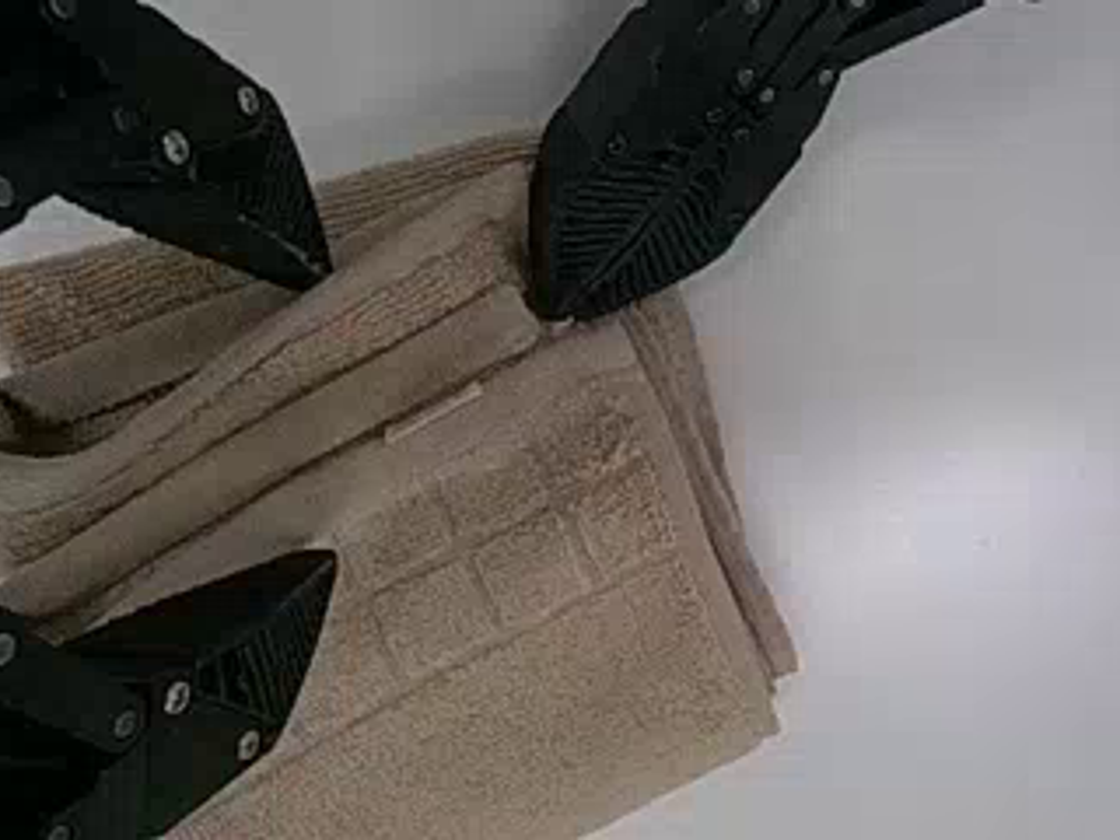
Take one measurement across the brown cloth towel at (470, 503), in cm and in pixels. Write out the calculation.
Actual size ≈ 19.1 cm
Edges: (43, 621), (715, 436)
Size in the image = √((715 − 43)² + (621 − 436)²) = 697 px
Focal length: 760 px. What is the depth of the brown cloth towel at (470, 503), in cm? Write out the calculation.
Distance from the camera = focal length × actual size / size in the image = 760 × 19.1 / 697 = 20.8 cm
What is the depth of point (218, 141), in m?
0.145
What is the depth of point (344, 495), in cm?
20.3
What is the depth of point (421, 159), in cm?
20.9
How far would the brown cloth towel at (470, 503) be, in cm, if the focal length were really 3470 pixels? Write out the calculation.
Distance from the camera = focal length × actual size / size in the image = 3470 × 19.1 / 697 = 95.1 cm
